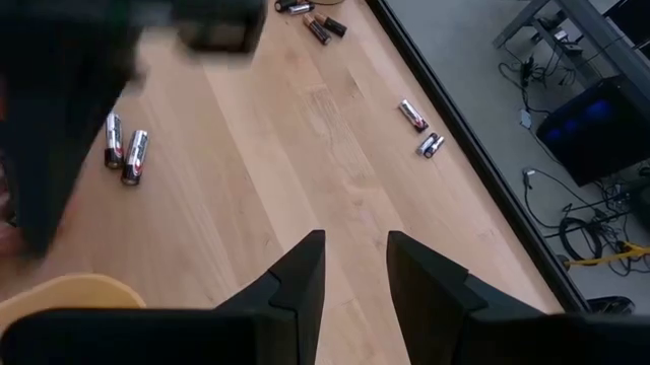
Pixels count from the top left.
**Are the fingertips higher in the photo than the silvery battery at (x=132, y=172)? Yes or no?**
No.

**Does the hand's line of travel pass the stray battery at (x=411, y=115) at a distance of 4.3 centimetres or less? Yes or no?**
no

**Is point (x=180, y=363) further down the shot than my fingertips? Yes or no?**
Yes.

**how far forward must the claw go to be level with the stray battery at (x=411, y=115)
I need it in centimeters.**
The stray battery at (x=411, y=115) is 35.2 centimetres ahead.

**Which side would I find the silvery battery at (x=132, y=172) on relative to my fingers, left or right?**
For the silvery battery at (x=132, y=172), it's left.

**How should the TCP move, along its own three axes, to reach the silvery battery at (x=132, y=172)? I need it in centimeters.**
Shift 17.2 centimetres left, 3.1 centimetres down and 16.0 centimetres forward.

